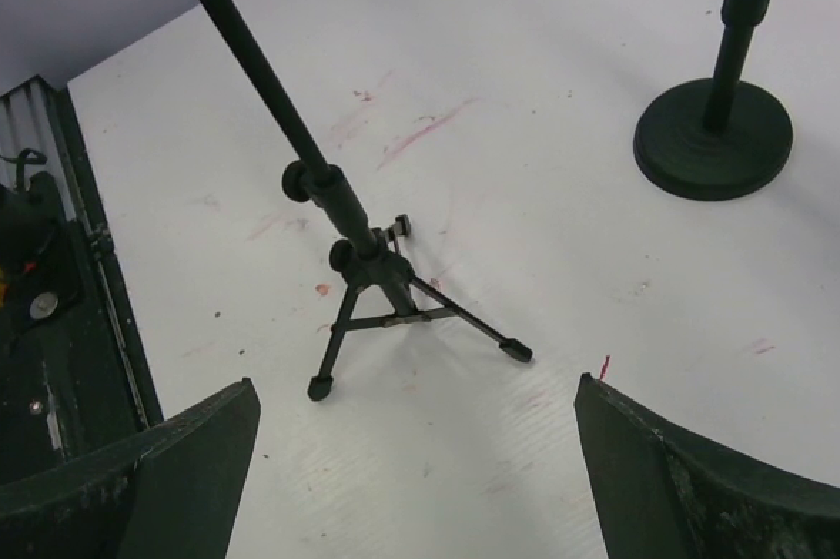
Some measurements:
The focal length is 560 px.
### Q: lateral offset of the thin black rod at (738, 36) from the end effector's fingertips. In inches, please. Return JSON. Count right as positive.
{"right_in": 7.5}

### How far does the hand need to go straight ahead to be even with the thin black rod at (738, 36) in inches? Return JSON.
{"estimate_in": 10.4}

